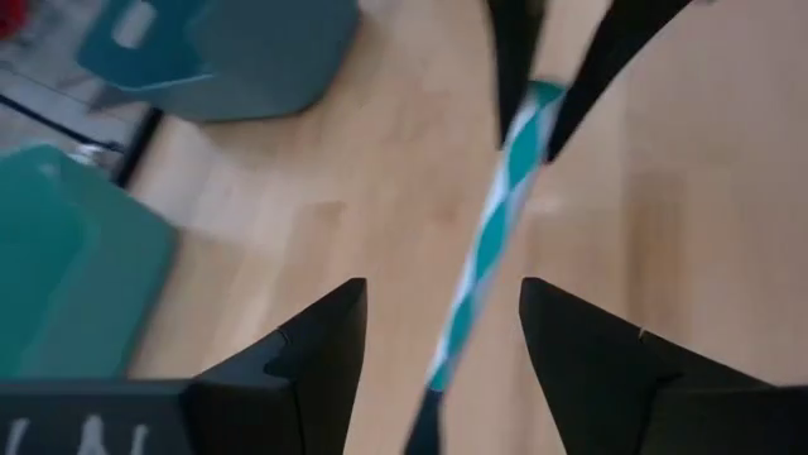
How far in the gripper's pointing direction does the blue bin located at (234,58) lie beyond the fingertips?
1) 34.9 cm
2) 24.4 cm
Answer: 2
gripper to the blue bin located at (234,58): go left or go right?
1) right
2) left
Answer: 2
In the tool frame, what's the up-or-down component of the offset to the blue bin located at (234,58) from the tool axis?
1) down by 7.4 cm
2) up by 7.4 cm
Answer: 2
